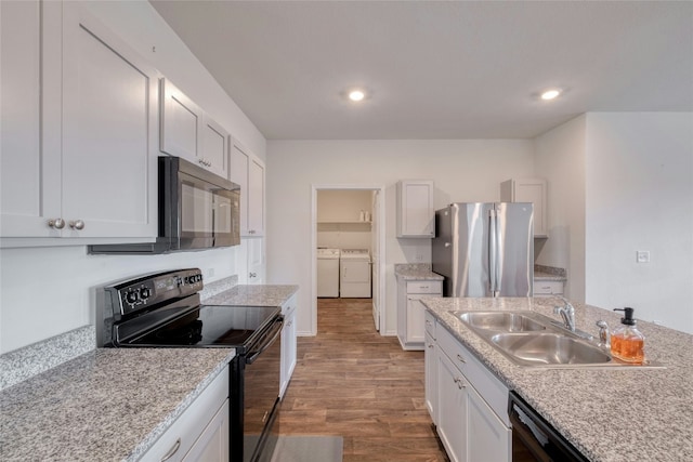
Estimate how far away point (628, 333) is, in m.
1.128
